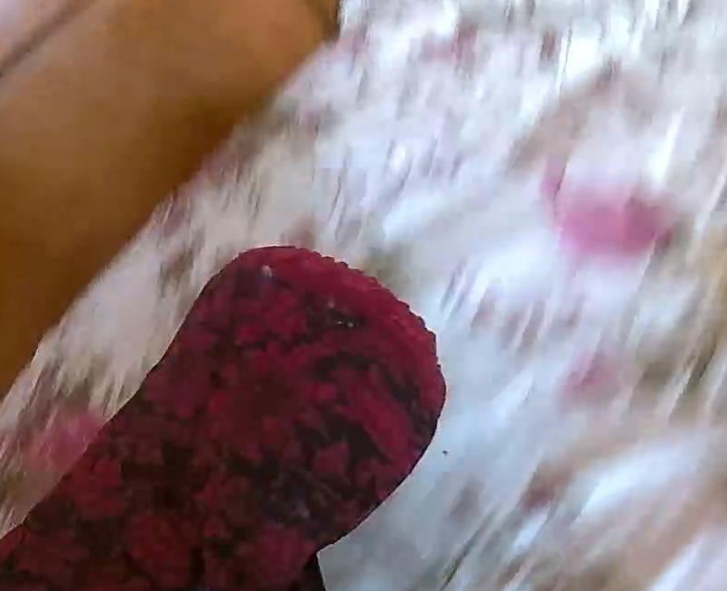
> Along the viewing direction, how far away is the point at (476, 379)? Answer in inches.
8.2 in from the camera.
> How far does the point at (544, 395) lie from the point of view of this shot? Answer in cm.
Close to 19.1 cm.
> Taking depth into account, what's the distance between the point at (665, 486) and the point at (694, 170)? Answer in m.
Somewhere around 0.155 m.
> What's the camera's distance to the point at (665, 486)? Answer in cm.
The camera is 14.8 cm from the point at (665, 486).
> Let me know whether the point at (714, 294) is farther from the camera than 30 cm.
no
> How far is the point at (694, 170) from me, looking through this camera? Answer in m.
Its depth is about 0.227 m.
